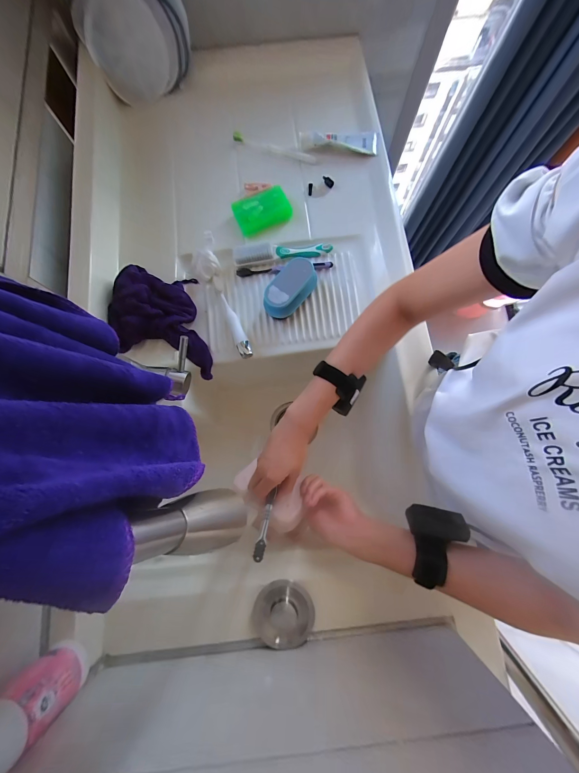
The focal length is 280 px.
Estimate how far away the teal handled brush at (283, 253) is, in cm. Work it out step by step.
Edges: (233, 259), (332, 245)
Physical span across the view ≈ 18.8 cm
Apparent span = sqrt((332 - 233)^2 + (259 - 245)^2) = 100 px
Depth = focal length * physical span / apparent span = 280 * 18.8 / 100 = 52.6 cm
